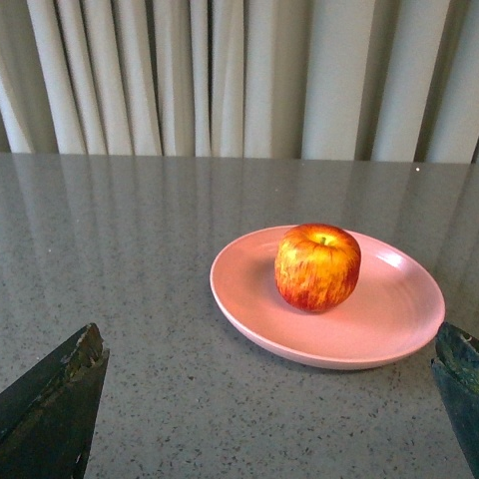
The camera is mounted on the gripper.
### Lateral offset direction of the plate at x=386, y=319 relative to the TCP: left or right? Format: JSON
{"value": "right"}

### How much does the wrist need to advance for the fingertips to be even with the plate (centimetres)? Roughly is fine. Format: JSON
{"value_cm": 18}

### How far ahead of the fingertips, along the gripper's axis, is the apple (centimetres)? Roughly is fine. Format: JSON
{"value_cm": 18}

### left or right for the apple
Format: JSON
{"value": "right"}

